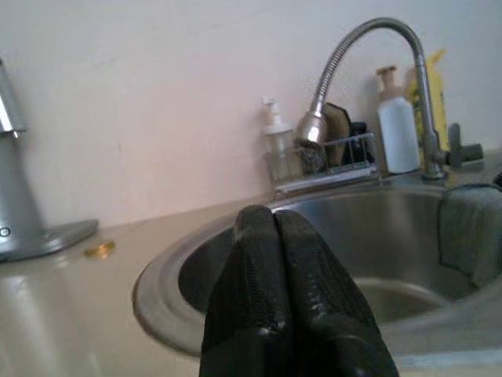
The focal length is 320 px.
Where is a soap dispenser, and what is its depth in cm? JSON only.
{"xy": [396, 117], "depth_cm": 53.6}
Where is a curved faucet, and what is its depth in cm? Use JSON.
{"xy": [311, 131], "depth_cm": 37.9}
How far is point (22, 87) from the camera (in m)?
0.677
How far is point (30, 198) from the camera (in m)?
0.710
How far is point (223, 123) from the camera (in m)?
0.640
